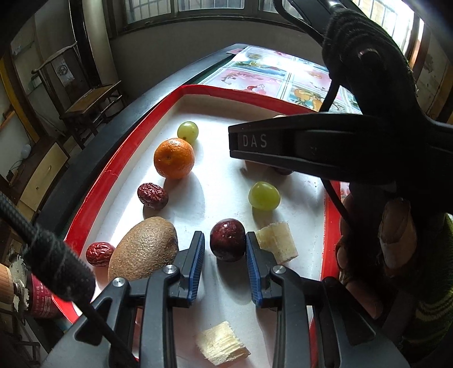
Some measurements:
[request] Quick one: depth of the dark cherry-like fruit @ 228,239 (inches)?
[reply] 4.3 inches.
[request] Jaw opening for the dark cherry-like fruit @ 228,239 (inches)?
[reply] 0.9 inches.
[request] I want to know how far the kiwi @ 144,250 is from the camera. Report lengths in inches.
[reply] 3.5 inches.
